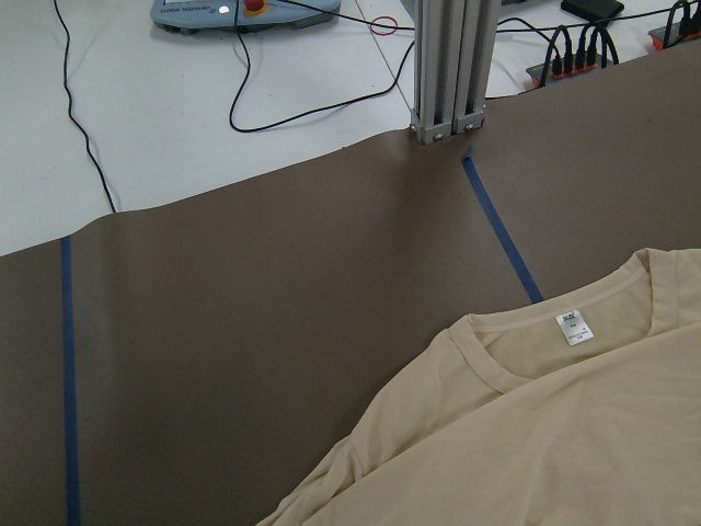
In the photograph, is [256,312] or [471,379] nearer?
[471,379]

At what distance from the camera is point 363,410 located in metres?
0.398

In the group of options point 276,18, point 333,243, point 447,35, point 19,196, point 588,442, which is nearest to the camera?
point 588,442

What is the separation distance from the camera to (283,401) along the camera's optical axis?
0.407m

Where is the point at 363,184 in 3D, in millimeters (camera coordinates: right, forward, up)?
(11, 497, 75)

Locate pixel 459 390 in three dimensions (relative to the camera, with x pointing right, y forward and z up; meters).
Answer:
(0.084, 0.396, -0.101)

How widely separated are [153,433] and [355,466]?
0.165 metres

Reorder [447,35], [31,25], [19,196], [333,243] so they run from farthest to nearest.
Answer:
1. [31,25]
2. [19,196]
3. [333,243]
4. [447,35]

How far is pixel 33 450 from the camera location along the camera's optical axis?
410 mm

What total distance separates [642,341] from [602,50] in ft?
1.423

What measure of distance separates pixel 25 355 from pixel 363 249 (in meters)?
0.316

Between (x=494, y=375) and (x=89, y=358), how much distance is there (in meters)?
0.345

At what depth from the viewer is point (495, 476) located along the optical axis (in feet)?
1.199

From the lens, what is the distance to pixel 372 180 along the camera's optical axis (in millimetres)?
498

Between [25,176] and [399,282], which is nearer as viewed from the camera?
[399,282]

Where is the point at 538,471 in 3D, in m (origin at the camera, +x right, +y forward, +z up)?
(0.134, 0.363, -0.151)

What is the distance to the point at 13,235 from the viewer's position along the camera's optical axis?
643mm

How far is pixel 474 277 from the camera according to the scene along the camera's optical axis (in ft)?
1.440

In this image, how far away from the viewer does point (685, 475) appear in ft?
1.154

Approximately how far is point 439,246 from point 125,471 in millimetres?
318

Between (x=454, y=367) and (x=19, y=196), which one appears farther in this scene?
(x=19, y=196)

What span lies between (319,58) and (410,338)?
484 millimetres

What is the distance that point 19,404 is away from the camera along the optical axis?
430 millimetres
